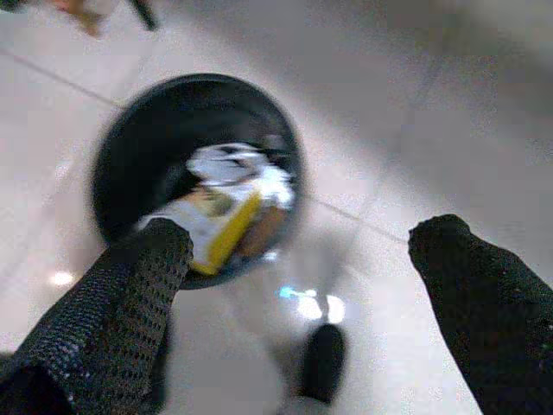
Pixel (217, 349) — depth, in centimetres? Roughly 58 centimetres.
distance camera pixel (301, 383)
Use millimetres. Around 554 millimetres.
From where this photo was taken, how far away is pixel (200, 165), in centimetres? Around 51 centimetres.
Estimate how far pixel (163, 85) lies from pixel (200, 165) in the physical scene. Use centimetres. roughly 13 centimetres
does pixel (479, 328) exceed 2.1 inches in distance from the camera Yes.
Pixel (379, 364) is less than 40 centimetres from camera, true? No.
